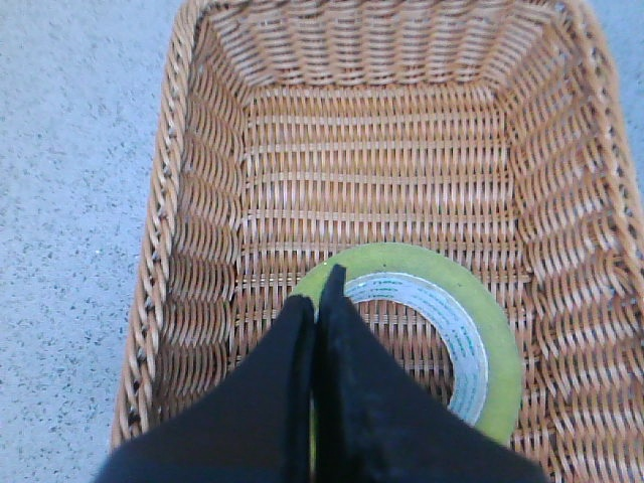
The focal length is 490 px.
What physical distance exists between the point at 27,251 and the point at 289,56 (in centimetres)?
20.0

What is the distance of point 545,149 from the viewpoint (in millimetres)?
287

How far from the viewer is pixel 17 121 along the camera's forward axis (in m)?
0.336

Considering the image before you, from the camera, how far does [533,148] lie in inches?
11.61

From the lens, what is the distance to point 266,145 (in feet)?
1.042

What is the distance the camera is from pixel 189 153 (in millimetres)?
266

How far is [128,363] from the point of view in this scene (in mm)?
216

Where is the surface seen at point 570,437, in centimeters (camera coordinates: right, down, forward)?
(12.3, 10.8, 24.7)

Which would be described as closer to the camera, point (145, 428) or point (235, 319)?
point (145, 428)

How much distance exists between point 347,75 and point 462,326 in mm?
181

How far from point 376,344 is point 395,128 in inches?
9.93

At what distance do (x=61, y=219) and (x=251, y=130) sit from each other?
0.130 metres

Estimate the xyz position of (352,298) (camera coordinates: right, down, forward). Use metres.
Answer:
(0.015, 0.039, 0.245)

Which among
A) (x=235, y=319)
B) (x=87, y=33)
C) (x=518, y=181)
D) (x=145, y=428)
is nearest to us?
(x=145, y=428)

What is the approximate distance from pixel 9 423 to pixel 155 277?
12.7 centimetres

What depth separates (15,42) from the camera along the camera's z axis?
0.360 m

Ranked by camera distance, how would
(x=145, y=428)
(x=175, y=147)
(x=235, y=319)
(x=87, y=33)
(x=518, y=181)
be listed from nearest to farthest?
(x=145, y=428) → (x=175, y=147) → (x=235, y=319) → (x=518, y=181) → (x=87, y=33)

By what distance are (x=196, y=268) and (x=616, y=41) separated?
34.1 centimetres

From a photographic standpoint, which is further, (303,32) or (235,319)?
(303,32)

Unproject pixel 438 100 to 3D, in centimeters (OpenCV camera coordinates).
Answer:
(7.7, -7.9, 32.9)

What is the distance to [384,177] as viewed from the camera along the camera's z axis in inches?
12.18

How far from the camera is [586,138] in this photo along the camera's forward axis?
0.264 meters

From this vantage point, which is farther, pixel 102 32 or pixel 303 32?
pixel 102 32
